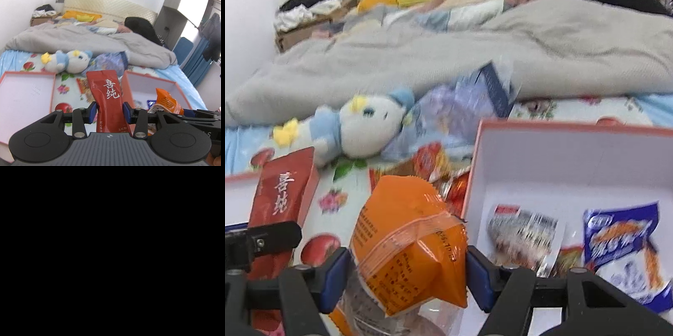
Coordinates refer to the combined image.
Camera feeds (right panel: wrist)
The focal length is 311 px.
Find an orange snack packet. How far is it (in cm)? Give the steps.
Position in the image: (408, 239)
Endpoints: (351, 250), (466, 236)
Size in the image = sqrt((466 - 351)**2 + (250 - 236)**2) = 116 px
Actual size ~ 4.8 cm
Depth = focal length * actual size / size in the image = 311 * 4.8 / 116 = 12.9 cm
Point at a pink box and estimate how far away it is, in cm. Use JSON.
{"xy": [609, 138], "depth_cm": 36.4}
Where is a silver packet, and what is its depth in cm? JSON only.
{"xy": [525, 239], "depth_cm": 35.7}
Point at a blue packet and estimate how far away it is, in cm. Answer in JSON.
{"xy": [625, 247], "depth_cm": 29.2}
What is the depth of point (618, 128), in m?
0.350
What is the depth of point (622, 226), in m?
0.330
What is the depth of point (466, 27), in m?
0.924
